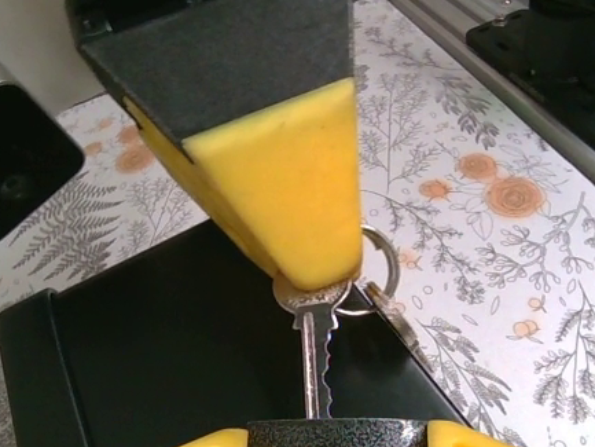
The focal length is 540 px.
(1) quick q: the counter at (540, 311) under 52 centimetres from the cam?
Solution: yep
(2) Straight-line distance, the key at (312, 352) to the surface at (537, 380)?
Solution: 22.6 centimetres
(3) Estimate the camera's range to the surface at (531, 293).
Solution: 31.5 centimetres
(4) If I'm looking through this camera, how far away is the key at (312, 352)?
Solution: 10.3 centimetres
(5) Would the surface at (349, 431) be more than 17 centimetres from the camera in this shot?
Solution: nope
(6) farther from camera: the surface at (450, 69) than the surface at (461, 323)?
Solution: yep
(7) I'd like the distance from the camera to the surface at (423, 260).
Solution: 35.1 centimetres
